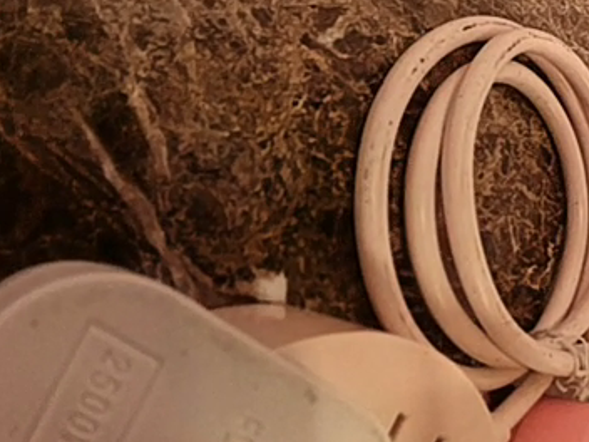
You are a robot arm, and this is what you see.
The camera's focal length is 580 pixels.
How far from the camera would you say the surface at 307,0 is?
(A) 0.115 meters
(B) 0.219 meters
(A) 0.115 meters
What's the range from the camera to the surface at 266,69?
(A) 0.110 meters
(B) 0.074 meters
(A) 0.110 meters
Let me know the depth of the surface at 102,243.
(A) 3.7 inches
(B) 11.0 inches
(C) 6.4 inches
(A) 3.7 inches
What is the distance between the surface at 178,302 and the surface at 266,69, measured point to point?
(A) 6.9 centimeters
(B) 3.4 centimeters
(A) 6.9 centimeters
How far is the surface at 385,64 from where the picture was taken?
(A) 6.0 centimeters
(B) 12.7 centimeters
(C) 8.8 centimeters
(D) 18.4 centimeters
(B) 12.7 centimeters
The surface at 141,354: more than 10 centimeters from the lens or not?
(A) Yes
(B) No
(B) No
